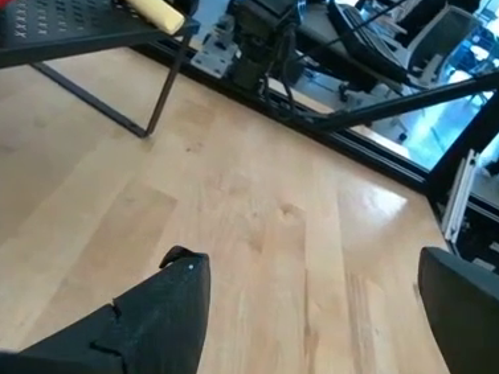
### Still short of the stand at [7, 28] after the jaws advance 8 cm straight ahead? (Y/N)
Y

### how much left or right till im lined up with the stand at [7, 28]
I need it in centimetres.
left by 16.0 cm

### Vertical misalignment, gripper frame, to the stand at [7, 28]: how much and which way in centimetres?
up by 5.9 cm

